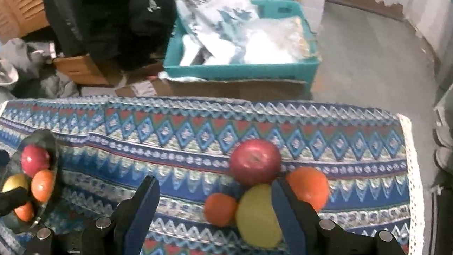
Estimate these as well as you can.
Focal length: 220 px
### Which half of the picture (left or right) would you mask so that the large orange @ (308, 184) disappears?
right

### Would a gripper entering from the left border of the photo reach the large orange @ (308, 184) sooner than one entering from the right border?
no

